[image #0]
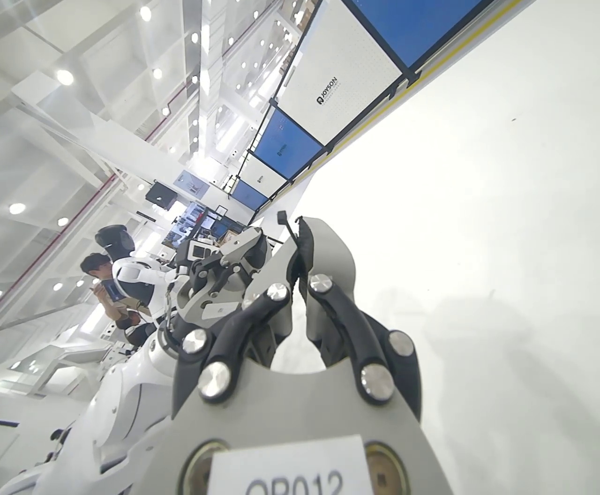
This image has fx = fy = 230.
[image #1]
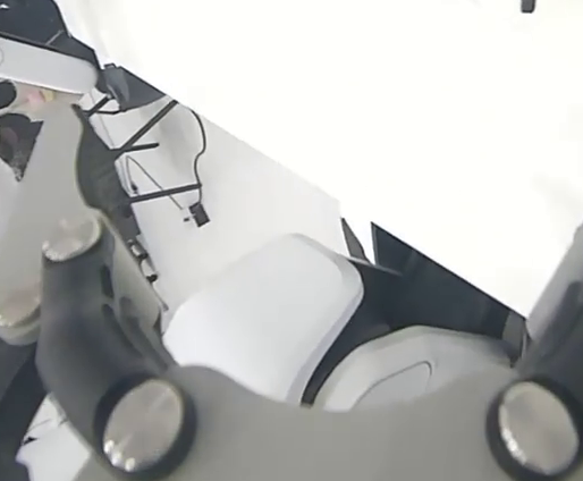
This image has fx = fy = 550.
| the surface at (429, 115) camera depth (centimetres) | 23.9 |
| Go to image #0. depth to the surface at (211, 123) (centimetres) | 561.4 |
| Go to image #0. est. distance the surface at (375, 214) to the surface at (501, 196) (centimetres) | 14.7 |
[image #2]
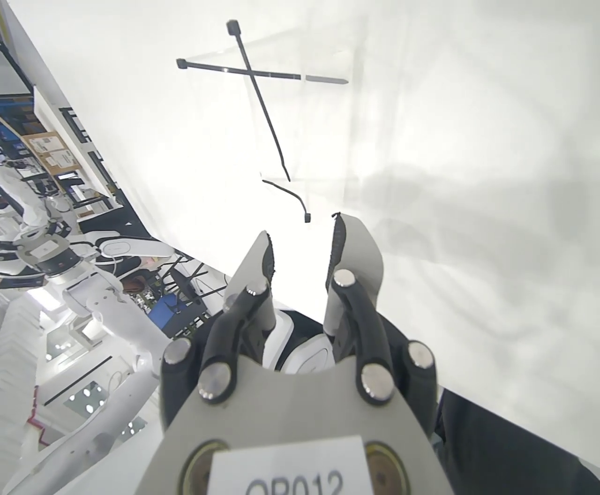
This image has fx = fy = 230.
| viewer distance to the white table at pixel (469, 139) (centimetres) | 9.8 |
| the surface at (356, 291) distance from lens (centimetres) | 8.2 |
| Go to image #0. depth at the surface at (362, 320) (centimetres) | 7.4 |
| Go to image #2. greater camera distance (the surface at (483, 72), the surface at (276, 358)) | surface at (276, 358) |
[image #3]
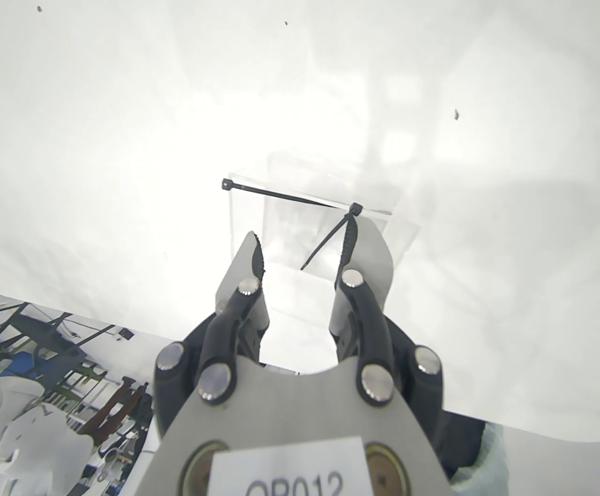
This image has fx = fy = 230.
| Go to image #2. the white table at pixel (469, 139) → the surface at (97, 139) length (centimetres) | 75.5 |
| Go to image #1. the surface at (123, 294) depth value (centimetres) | 9.1 |
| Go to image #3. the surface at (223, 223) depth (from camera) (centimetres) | 17.5 |
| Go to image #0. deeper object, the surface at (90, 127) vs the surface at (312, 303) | surface at (90, 127) |
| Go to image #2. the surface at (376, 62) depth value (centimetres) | 10.5 |
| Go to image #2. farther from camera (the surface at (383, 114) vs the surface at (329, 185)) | surface at (329, 185) |
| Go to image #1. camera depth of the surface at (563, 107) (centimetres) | 17.9 |
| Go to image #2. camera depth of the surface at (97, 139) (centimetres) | 51.9 |
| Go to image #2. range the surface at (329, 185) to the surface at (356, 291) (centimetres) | 9.6 |
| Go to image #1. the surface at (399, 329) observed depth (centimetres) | 65.8 |
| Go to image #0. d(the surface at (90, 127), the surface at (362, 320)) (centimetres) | 559.8 |
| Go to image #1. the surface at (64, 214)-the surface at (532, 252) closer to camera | surface at (64, 214) |
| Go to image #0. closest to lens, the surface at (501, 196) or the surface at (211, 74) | surface at (501, 196) |
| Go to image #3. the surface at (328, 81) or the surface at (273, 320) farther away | surface at (273, 320) |
